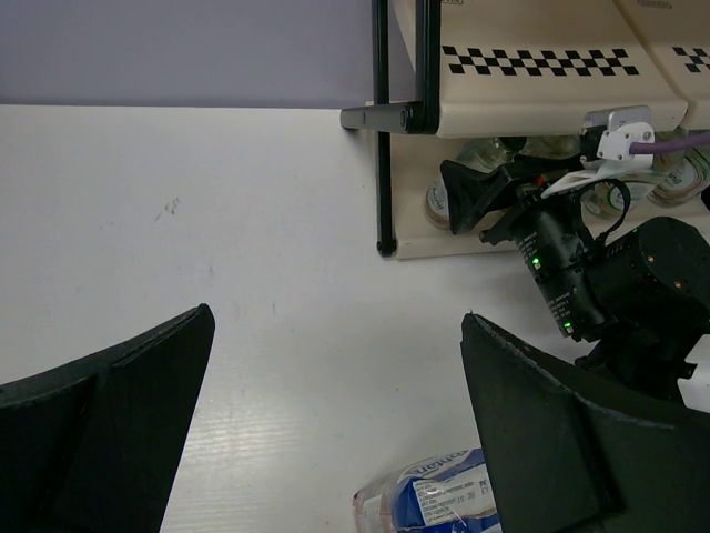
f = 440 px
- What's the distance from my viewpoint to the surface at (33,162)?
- roughly 54.6 centimetres
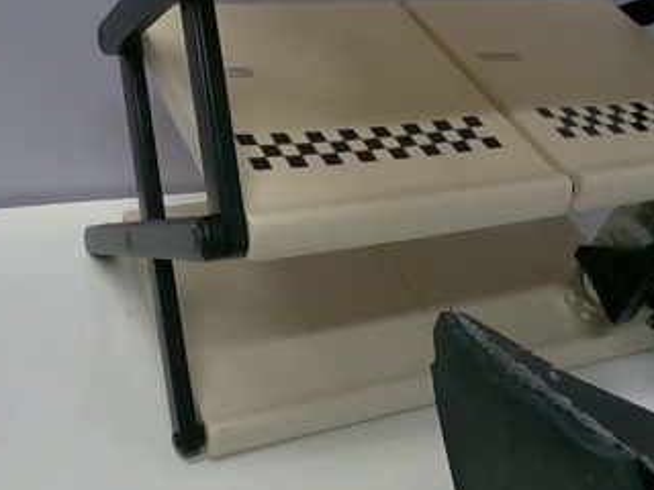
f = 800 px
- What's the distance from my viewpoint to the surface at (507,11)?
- roughly 71.7 centimetres
